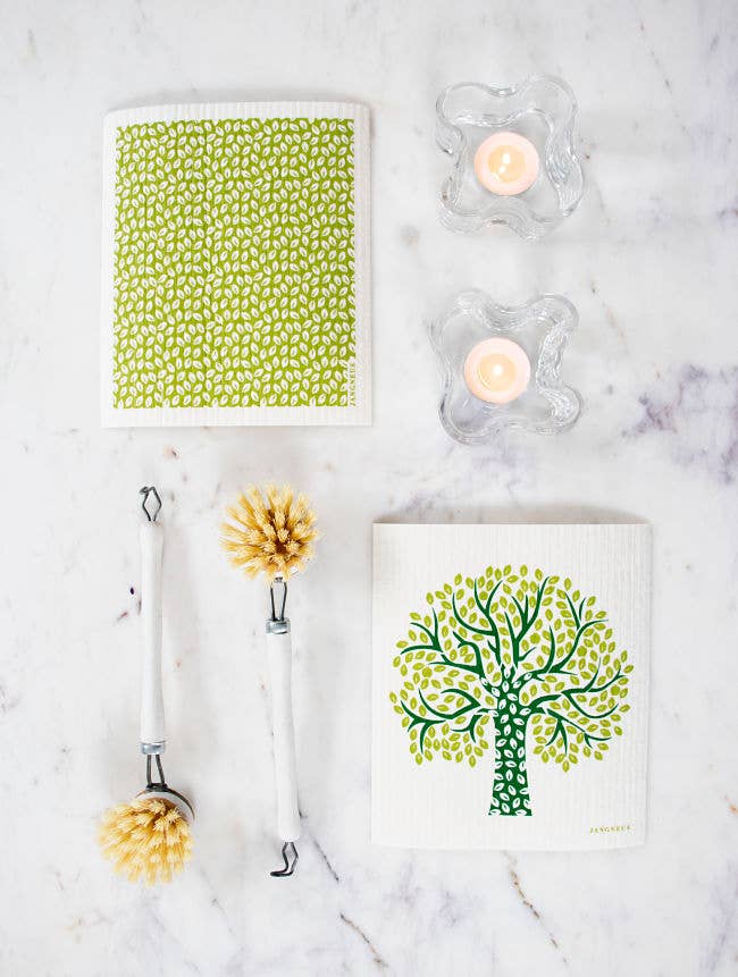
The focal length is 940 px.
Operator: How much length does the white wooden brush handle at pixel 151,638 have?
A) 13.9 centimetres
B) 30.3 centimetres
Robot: A
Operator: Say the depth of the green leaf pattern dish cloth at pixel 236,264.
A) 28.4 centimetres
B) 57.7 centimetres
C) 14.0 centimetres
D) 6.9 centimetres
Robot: B
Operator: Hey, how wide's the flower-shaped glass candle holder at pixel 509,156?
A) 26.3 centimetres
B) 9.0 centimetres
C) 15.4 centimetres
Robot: B
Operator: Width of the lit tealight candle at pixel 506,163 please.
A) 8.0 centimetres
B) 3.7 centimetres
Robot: B
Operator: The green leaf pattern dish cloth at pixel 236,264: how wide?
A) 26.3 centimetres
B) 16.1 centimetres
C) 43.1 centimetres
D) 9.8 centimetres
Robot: B
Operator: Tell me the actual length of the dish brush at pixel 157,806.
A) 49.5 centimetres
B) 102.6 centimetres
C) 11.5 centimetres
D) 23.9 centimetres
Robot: D
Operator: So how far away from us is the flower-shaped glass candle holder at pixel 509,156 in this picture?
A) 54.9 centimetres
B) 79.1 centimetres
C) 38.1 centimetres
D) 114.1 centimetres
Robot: A
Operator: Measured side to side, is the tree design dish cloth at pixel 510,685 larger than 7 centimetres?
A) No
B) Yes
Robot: B
